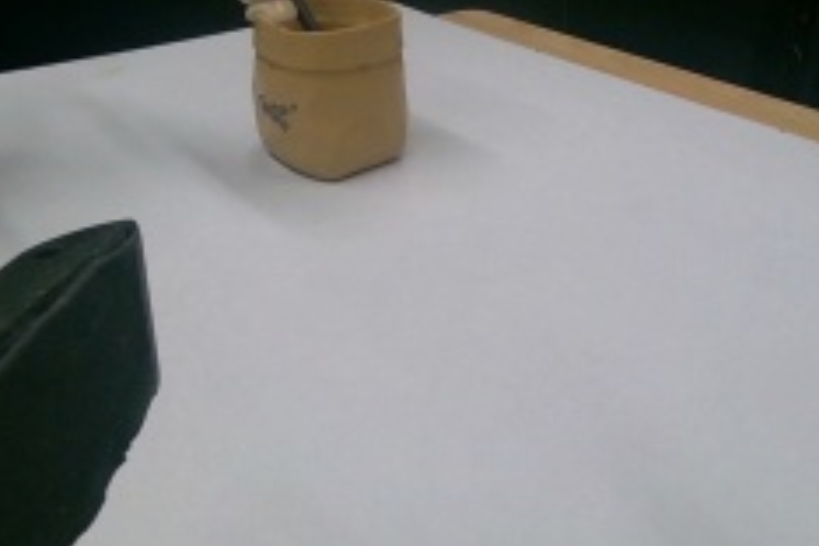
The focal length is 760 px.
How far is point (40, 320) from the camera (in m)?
0.07
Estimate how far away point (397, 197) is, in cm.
36.7
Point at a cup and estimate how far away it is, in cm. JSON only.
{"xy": [327, 71], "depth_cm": 35.6}
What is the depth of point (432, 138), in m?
0.43
